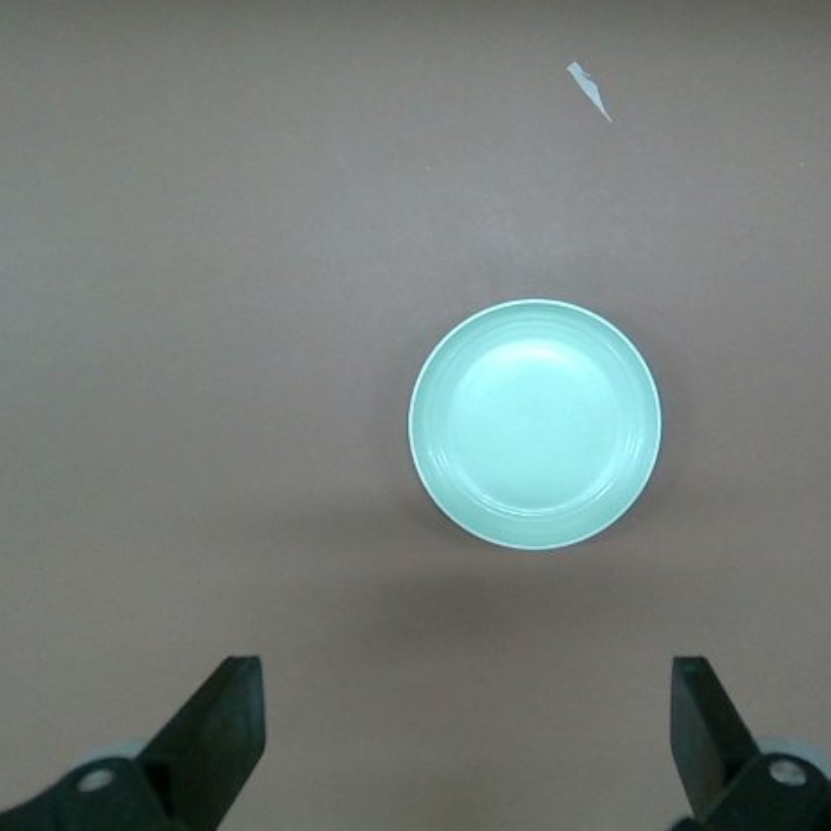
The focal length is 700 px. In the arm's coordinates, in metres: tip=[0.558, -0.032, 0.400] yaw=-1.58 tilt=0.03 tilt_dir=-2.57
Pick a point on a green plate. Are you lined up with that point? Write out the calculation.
Green plate: at (536, 414)
Where the gripper would land: (492, 431)
Offset right in the image ~ 0.036 m
Offset up in the image ~ 0.013 m
Image right, in the arm's axes = (cos(yaw), sin(yaw)) = (cos(-1.58), sin(-1.58)) = (-0.009, -1.000)
Image up, in the arm's axes = (-sin(yaw), cos(yaw)) = (1.000, -0.009)
Move = offset right * image right + offset up * image up = 0.036 * (-0.009, -1.000) + 0.013 * (1.000, -0.009) = (0.013, -0.036) m
New position = tip + move = (0.558, -0.032) + (0.013, -0.036) = (0.571, -0.068) m
Length of the move = sqrt(0.013**2 + (-0.036)**2) = 0.038 m
Lined up (within 0.02 m)? 0.038 >= 0.02, so no
